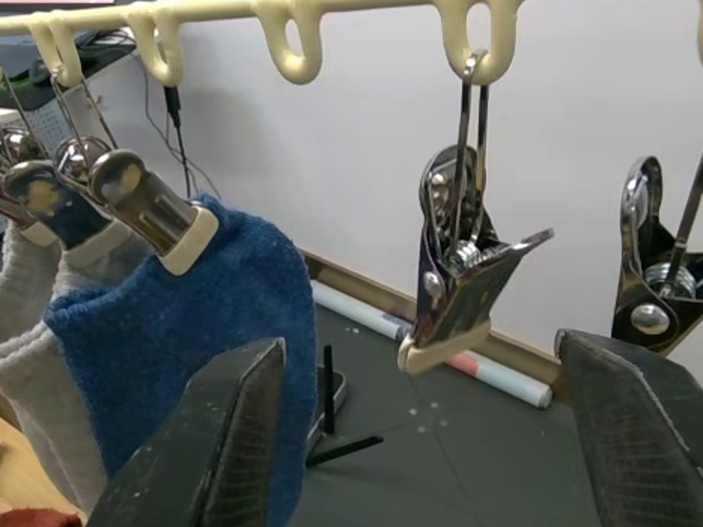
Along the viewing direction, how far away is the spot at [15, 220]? about 199 millimetres
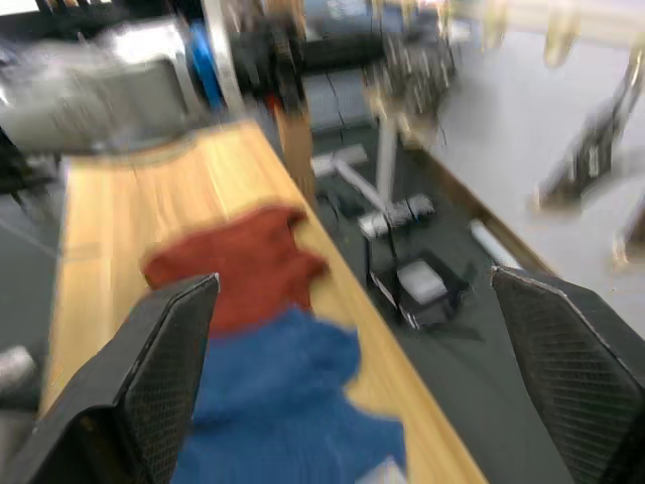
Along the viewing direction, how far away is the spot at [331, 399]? about 317 millimetres
